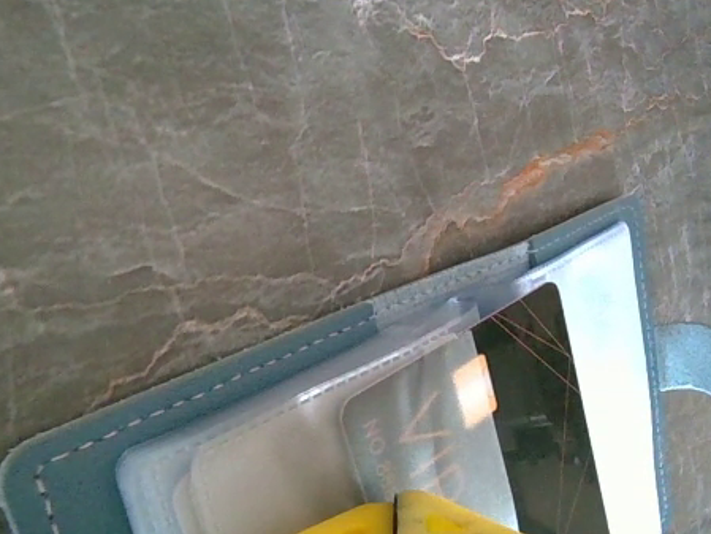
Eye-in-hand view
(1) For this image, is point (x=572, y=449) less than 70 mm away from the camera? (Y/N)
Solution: N
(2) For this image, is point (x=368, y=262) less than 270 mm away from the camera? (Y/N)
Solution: Y
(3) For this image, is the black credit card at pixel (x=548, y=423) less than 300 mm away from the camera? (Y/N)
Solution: Y
